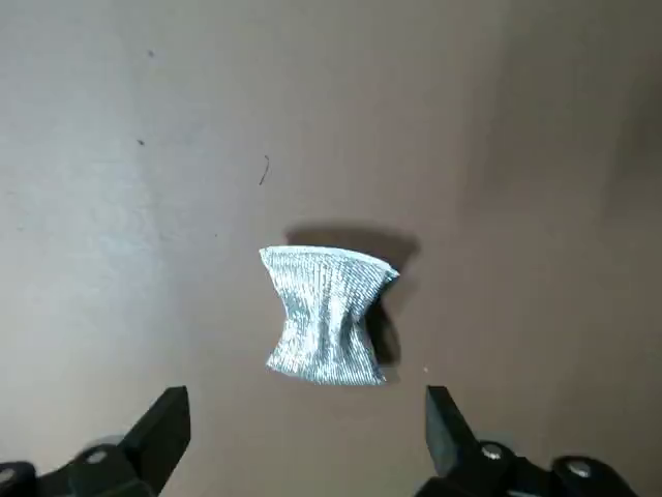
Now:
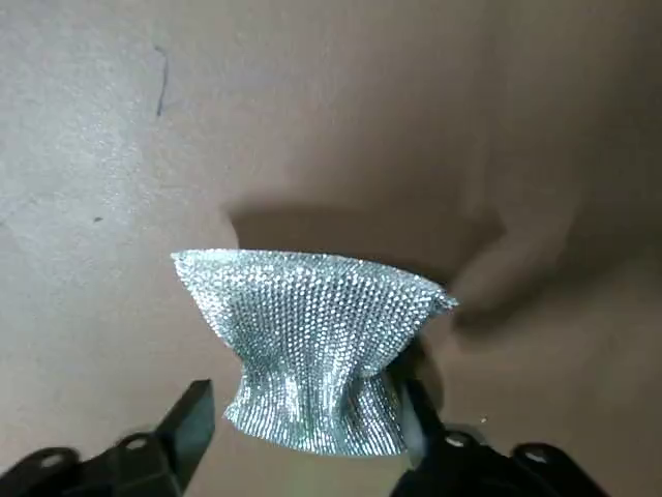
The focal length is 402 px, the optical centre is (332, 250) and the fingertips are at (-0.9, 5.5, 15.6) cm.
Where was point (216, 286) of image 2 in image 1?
[281, 265]
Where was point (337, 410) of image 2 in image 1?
[338, 342]
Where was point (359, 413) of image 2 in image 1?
[350, 344]
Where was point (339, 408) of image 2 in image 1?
[339, 340]
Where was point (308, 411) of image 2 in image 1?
[322, 342]
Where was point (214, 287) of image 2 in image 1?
[279, 265]
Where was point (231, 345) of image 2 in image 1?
[284, 299]
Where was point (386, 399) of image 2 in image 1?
[365, 341]
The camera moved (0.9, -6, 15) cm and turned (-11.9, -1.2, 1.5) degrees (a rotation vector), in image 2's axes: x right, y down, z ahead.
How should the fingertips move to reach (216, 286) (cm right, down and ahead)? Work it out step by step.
In image 1: (281, 265)
Lens distortion: small
Without the rotation = (281, 265) rotated by (11.9, 1.2, -1.5) degrees = (288, 182)
Shift in y = 182 − 286 = -104 px
Pixels from centre = 182 − 250 = -68 px
Depth = (focal length × move down − pixels from centre × move ahead) / shift = (402 × (-6) − (-68) × 15) / (-104) = (-2412 − (-1020)) / (-104) = -1392 / (-104) = 13.4 cm
Right of the camera = (x − centre x) × depth / focal length = (216 − 332) × 13.4 / 402 = -3.9 cm
Down from the camera = (y − centre y) × depth / focal length = (286 − 250) × 13.4 / 402 = 1.2 cm
Offset = (right, down, depth) − fingertips = (-3.9, 1.2, 13.4) − (-0.9, 5.5, 15.6) = (-3.0, -4.3, -2.2) cm
Between the fingers? no
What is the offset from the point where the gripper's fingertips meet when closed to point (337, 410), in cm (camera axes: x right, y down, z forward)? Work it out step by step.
In image 1: (338, 342)
Lens distortion: small
Without the rotation = (338, 342) rotated by (11.9, 1.2, -1.5) degrees = (347, 257)
Shift in y = 257 − 410 = -153 px
Pixels from centre = 257 − 250 = 7 px
Depth = (focal length × move down − pixels from centre × move ahead) / shift = (402 × (-6) − 7 × 15) / (-153) = (-2412 − 105) / (-153) = -2517 / (-153) = 16.5 cm
Right of the camera = (x − centre x) × depth / focal length = (337 − 332) × 16.5 / 402 = 0.2 cm
Down from the camera = (y − centre y) × depth / focal length = (410 − 250) × 16.5 / 402 = 6.6 cm
Offset = (right, down, depth) − fingertips = (0.2, 6.6, 16.5) − (-0.9, 5.5, 15.6) = (1.1, 1.1, 0.9) cm
Between the fingers? maybe
